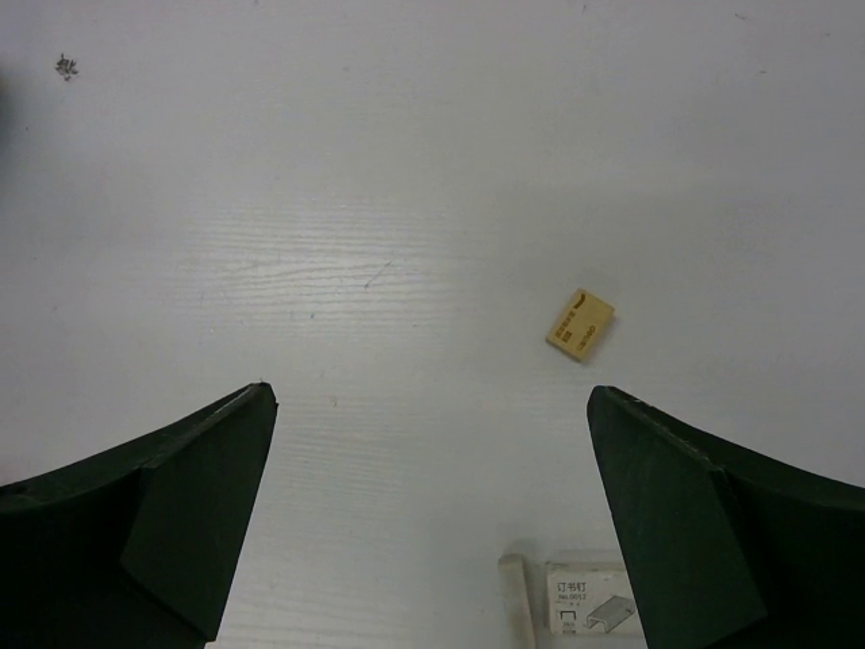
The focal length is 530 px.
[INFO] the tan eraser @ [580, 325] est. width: 0.024 metres
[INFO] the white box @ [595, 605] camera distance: 0.245 metres
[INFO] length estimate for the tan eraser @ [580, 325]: 0.034 metres
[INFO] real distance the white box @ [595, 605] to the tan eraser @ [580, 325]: 0.133 metres
